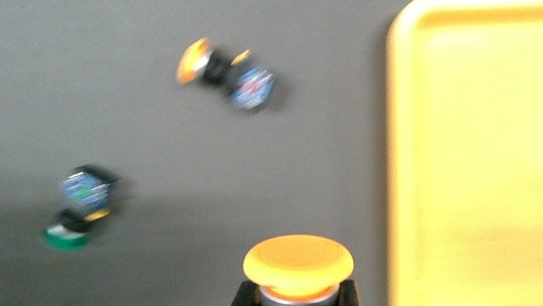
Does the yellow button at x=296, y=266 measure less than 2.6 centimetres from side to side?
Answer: No.
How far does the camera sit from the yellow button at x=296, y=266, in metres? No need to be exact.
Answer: Close to 0.14 metres.
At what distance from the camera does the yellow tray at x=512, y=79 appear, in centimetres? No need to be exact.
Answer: About 36 centimetres.
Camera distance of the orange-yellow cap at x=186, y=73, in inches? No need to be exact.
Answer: I'd estimate 13 inches.
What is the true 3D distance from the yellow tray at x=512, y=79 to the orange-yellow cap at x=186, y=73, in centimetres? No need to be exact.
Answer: ~30 centimetres
